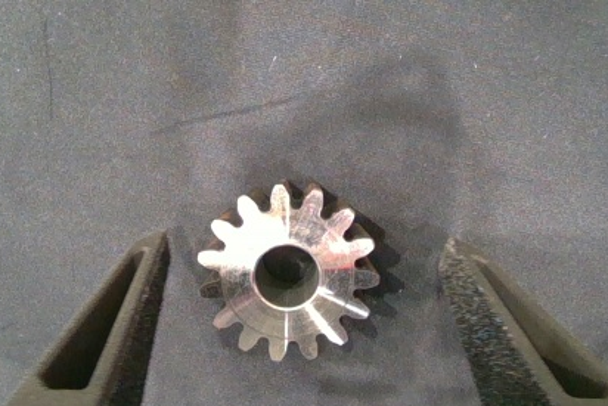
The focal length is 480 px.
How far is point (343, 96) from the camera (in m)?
0.124
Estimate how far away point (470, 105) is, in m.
0.123
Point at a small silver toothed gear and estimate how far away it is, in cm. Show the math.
Position in the image: (303, 307)
Opposite edges: (271, 194), (312, 357)
Apparent span = √((312 - 271)² + (357 - 194)²) = 168 px
Real span ≈ 4.0 cm
Distance = focal length · real span / apparent span = 480 · 4.0 / 168 = 11.4 cm
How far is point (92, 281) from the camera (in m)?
0.141
